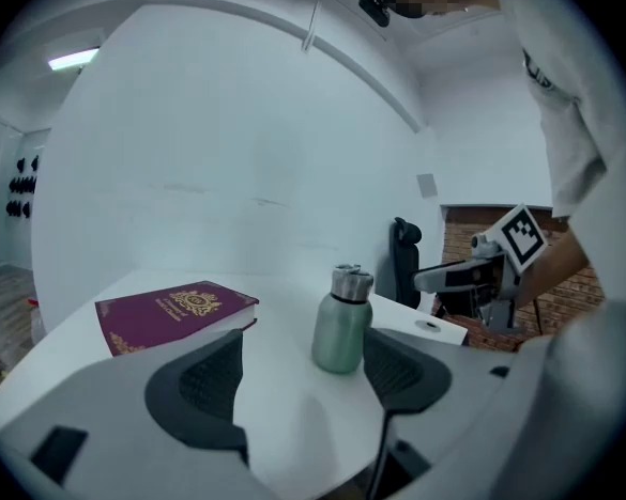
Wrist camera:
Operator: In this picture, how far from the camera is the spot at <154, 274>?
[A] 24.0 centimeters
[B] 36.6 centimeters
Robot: B
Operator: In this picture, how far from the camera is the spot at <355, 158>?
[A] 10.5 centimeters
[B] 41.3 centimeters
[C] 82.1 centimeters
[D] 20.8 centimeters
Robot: C
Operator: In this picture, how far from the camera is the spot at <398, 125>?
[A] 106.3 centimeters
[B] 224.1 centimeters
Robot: A
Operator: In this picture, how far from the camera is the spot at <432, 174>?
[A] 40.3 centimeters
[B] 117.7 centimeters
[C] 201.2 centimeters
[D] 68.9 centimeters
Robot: B
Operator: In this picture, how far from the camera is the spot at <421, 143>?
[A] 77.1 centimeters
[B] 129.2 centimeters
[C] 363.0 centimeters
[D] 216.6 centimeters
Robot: B
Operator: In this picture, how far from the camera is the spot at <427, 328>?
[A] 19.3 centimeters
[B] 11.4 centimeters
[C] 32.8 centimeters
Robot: C
